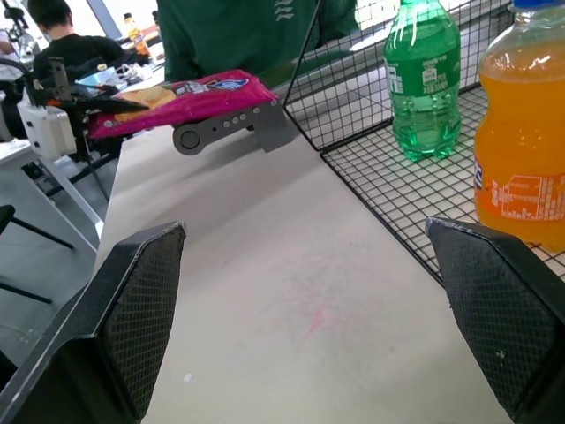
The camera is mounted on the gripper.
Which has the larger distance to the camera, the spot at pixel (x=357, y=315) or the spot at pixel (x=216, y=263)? spot at pixel (x=216, y=263)
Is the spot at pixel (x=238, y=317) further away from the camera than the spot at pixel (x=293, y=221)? No
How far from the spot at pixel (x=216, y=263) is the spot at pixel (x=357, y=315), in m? 0.137
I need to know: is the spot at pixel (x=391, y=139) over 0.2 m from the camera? Yes
